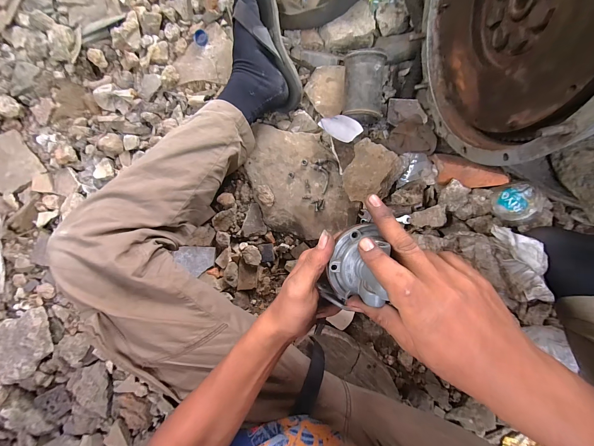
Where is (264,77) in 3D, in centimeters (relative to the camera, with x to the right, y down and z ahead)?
(-6.2, -27.8, 49.0)

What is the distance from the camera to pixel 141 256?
33.0cm

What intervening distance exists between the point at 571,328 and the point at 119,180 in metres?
0.691

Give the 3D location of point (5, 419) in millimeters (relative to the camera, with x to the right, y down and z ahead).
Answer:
(-652, 439, 572)

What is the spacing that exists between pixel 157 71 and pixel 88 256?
1.586ft

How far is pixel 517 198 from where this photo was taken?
45.7cm

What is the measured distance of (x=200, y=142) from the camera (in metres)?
0.416

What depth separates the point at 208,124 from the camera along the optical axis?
443 mm

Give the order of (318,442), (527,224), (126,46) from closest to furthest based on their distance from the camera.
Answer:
1. (318,442)
2. (527,224)
3. (126,46)

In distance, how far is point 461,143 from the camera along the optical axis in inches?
15.47

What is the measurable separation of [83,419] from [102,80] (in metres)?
0.772

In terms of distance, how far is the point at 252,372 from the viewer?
269 millimetres

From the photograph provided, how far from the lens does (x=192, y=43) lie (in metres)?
0.580

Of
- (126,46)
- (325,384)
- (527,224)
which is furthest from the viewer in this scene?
(126,46)

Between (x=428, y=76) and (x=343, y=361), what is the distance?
53.9cm

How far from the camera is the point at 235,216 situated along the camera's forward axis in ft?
1.890

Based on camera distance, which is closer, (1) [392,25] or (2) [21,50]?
(1) [392,25]

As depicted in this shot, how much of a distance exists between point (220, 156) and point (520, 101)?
0.417 meters

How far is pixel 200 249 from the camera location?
1.888ft

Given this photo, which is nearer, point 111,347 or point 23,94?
point 111,347

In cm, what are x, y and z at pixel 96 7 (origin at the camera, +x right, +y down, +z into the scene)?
(-45.2, -48.5, 57.6)

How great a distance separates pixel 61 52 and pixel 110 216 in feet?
1.756

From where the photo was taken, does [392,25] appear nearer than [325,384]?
No
